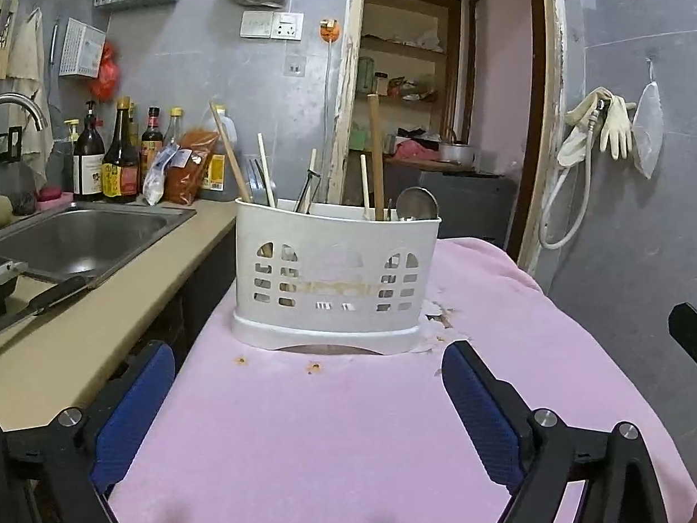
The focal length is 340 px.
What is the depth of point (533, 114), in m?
0.94
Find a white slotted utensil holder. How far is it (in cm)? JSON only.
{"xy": [335, 283], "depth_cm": 28.3}
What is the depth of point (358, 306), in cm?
29.0
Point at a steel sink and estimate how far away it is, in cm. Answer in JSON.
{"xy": [90, 233], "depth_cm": 69.1}
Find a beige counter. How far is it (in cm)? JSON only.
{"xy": [40, 348], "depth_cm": 22.8}
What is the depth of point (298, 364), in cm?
28.3
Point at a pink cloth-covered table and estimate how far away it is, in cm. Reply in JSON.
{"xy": [359, 443], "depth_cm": 20.1}
